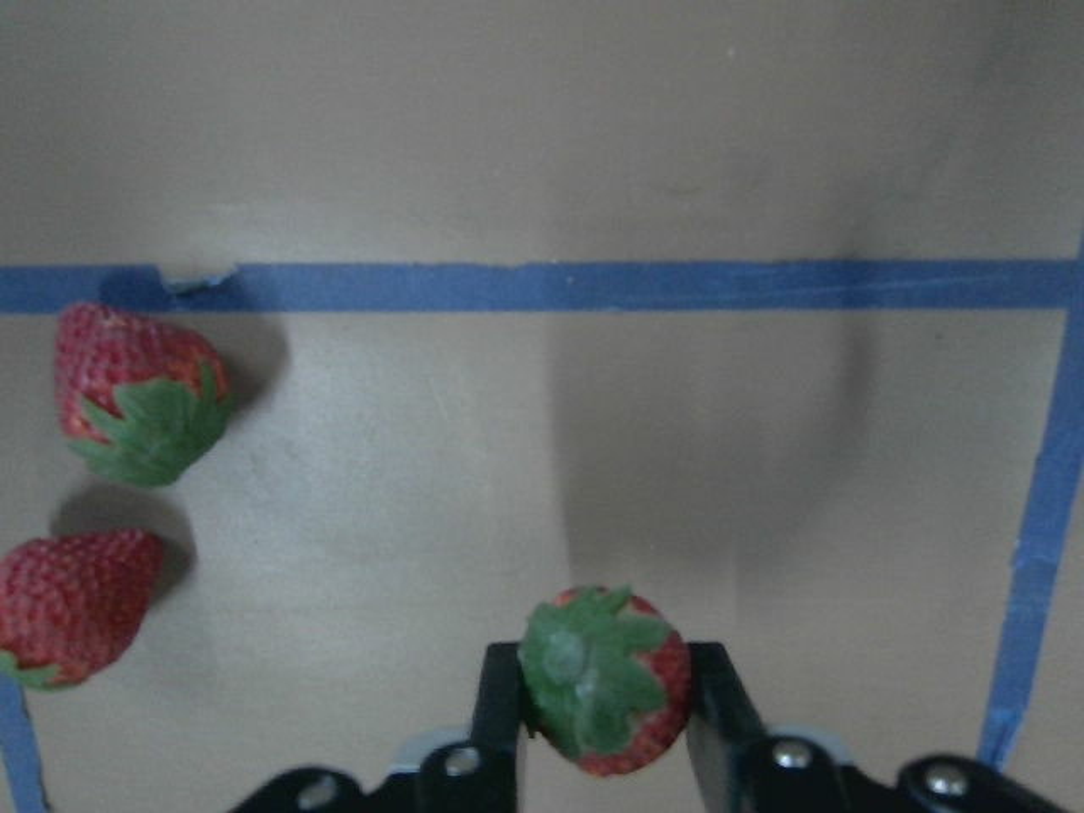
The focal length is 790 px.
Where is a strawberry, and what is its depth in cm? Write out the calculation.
Location: (607, 669)
Edge pixels: (604, 588), (604, 774)
Span in the image = 774 - 588 = 186 px
Real span ≈ 3.0 cm
Distance from the camera = focal length · real span / span in the image = 790 · 3.0 / 186 = 12.7 cm
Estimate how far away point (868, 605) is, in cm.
17.9
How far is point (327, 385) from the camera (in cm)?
16.6
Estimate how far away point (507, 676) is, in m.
0.143
